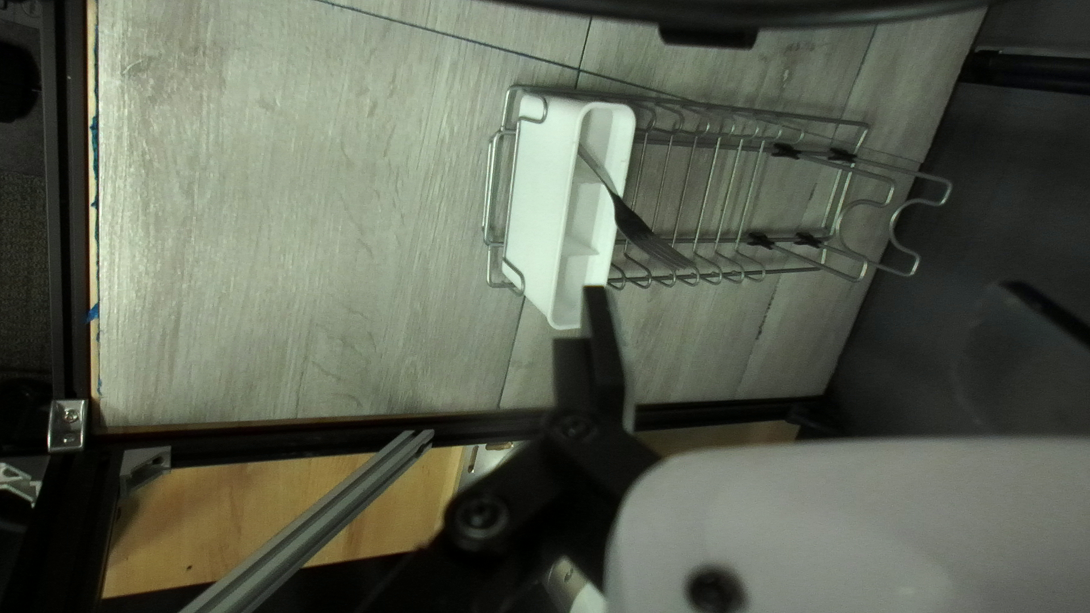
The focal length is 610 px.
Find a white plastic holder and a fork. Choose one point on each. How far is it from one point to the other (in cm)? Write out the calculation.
White plastic holder: at (562, 222), depth ~ 39.8 cm
Fork: at (633, 226), depth ~ 40.2 cm
Gap in the image plane ~ 4.7 cm
Depth gap = 40.2 - 39.8 = 0.4 cm
Total distance = sqrt(gap in the image plane**2 + depth gap**2) = sqrt(4.7**2 + 0.4**2) = 4.7 cm
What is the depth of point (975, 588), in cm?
6.5
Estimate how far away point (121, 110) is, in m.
0.36
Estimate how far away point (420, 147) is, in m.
0.45
